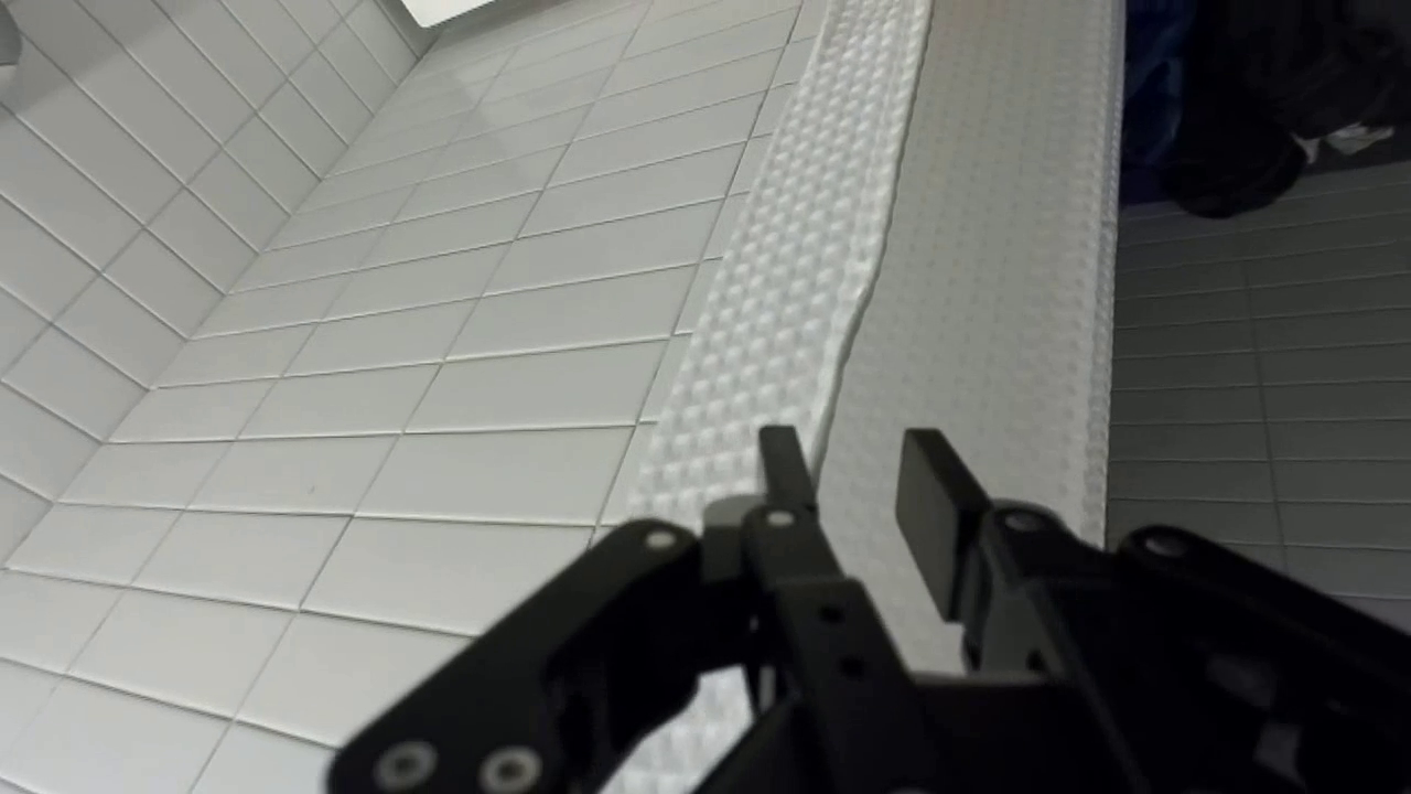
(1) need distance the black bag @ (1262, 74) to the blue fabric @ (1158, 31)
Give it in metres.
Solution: 0.337 m
